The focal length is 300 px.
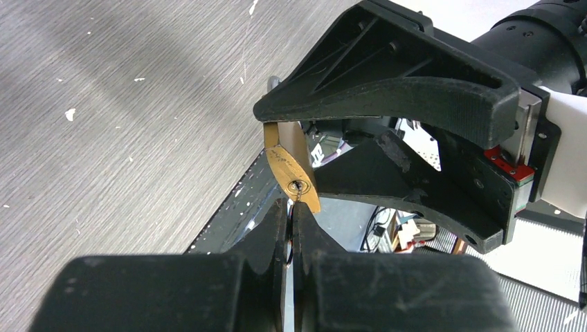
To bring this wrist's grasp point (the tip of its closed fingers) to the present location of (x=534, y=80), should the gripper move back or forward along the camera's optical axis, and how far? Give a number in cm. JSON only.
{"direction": "back", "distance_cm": 4.3}

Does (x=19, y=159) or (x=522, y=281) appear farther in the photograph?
(x=522, y=281)

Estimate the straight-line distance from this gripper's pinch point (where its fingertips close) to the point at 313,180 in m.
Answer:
0.042

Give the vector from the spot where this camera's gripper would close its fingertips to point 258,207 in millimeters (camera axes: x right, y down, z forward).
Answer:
(-49, 43, 296)

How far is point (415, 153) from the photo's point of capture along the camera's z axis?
0.639 feet

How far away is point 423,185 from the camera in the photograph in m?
0.179

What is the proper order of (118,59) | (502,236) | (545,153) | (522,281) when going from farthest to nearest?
(522,281)
(118,59)
(502,236)
(545,153)

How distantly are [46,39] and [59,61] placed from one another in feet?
0.052

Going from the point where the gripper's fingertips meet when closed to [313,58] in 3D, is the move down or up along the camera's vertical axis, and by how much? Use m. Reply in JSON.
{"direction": "up", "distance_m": 0.077}

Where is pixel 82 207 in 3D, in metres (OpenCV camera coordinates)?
(-0.189, 0.037, 0.266)

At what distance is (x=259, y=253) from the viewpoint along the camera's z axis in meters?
0.079

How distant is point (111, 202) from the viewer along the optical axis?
0.931 ft

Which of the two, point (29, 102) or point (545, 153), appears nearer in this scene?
point (545, 153)

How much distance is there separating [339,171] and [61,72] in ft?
0.752

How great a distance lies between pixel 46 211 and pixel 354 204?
0.567 meters

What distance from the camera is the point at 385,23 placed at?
132 millimetres

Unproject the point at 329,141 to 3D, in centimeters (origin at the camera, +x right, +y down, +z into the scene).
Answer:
(6.4, -4.5, 53.1)

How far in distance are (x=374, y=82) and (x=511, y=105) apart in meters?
0.048

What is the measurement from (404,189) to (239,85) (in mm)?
257

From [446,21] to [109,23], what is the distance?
1.911 ft

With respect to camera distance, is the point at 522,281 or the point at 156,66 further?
the point at 522,281

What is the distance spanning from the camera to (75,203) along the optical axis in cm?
26.1

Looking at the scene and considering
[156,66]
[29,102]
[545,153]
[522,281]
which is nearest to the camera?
[545,153]

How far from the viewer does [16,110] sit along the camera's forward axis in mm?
218

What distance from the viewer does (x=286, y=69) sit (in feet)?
1.401

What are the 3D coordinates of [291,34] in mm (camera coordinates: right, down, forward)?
(-3, -185, 417)

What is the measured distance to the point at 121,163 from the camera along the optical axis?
28.3 centimetres
